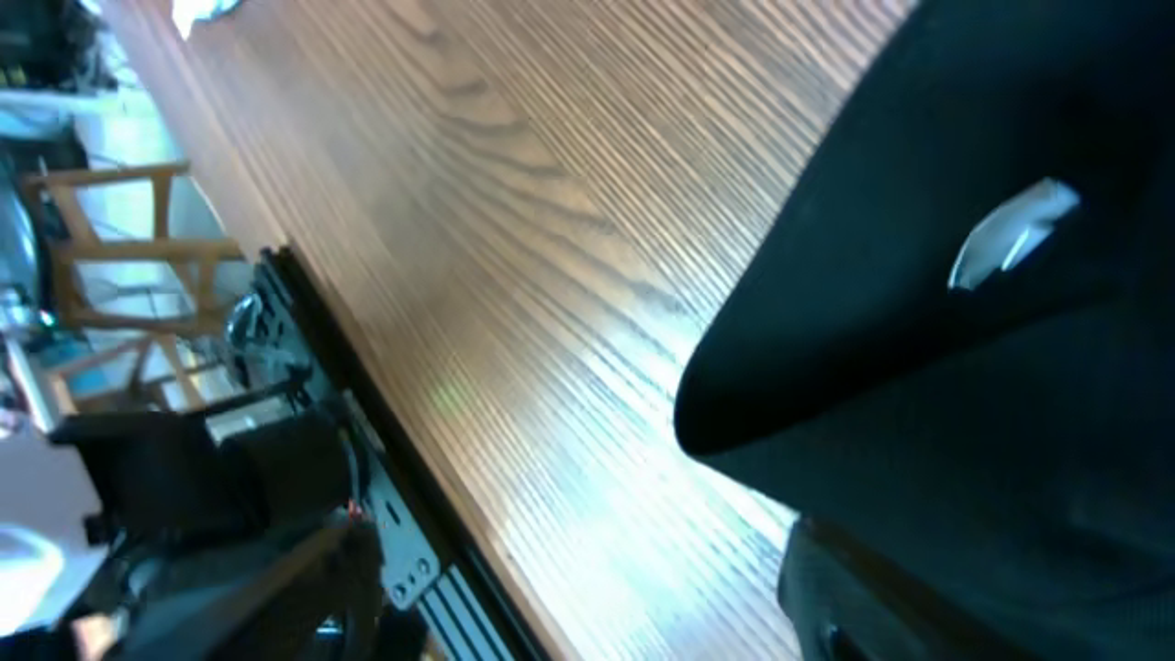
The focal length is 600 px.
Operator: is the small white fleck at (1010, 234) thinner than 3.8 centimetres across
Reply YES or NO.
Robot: YES
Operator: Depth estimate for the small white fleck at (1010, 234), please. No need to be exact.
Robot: From where the picture was taken, the small white fleck at (1010, 234) is about 16 centimetres away.
